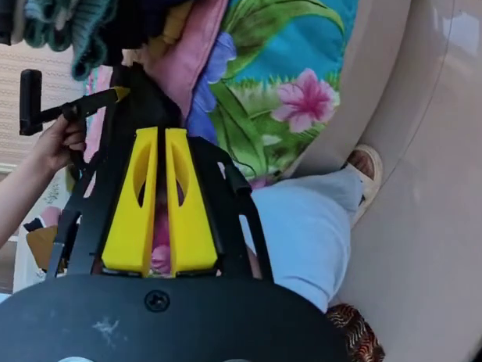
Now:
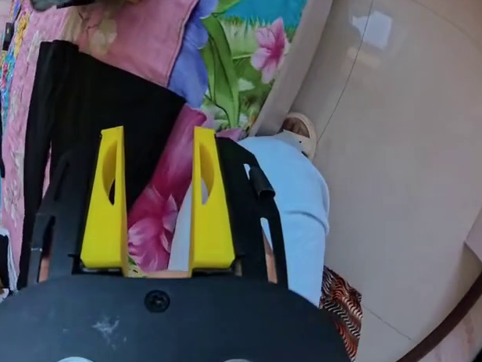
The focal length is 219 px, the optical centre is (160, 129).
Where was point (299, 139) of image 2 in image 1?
[361, 179]
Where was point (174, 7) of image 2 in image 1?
[184, 70]
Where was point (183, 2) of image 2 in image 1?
[191, 66]
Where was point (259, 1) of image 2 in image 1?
[273, 59]
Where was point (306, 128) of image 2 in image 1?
[372, 165]
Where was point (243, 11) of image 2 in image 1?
[258, 71]
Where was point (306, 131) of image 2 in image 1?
[371, 169]
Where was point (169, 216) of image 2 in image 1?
hidden
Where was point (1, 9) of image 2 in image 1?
hidden
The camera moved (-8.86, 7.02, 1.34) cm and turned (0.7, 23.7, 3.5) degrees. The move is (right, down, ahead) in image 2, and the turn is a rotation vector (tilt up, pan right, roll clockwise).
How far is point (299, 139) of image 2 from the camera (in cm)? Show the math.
In image 1: (361, 179)
Lens distortion: too large to triangulate
Depth ≈ 54.4 cm
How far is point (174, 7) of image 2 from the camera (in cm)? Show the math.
In image 1: (184, 70)
Lens distortion: too large to triangulate
Depth ≈ 21.6 cm
